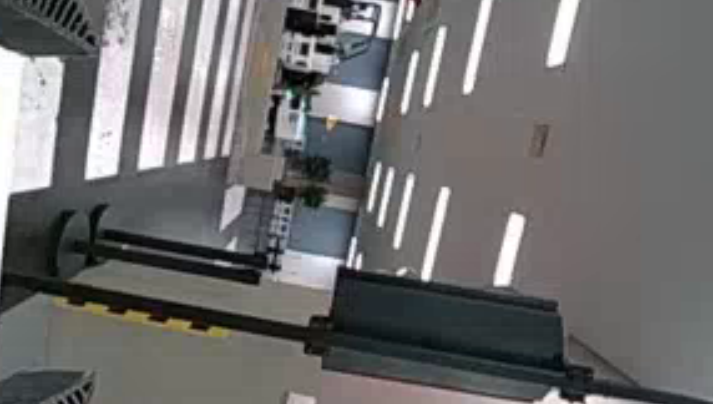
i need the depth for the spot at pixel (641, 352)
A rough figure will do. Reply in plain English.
The depth is 2.7 m.
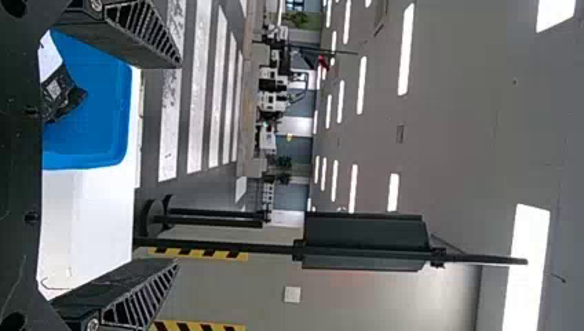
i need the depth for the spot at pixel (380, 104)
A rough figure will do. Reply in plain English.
The depth is 5.1 m.
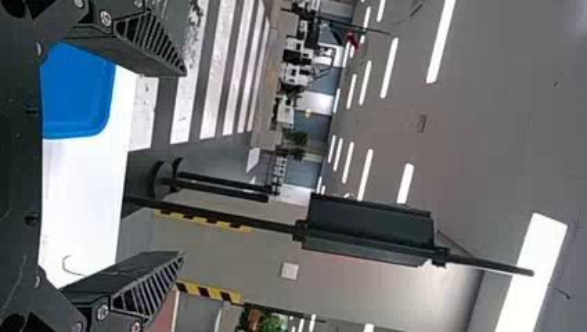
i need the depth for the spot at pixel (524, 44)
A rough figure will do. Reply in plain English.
The depth is 2.4 m.
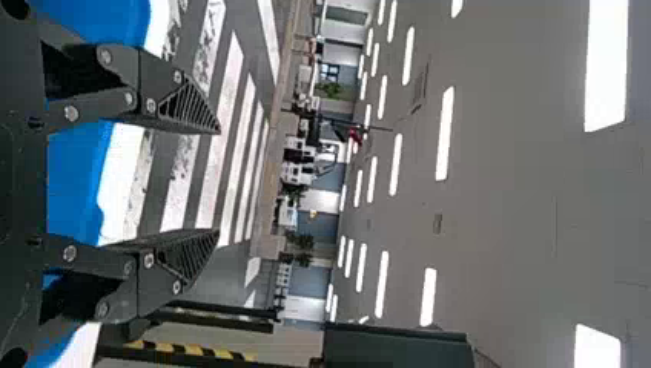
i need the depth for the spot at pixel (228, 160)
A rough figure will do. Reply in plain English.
The depth is 3.7 m.
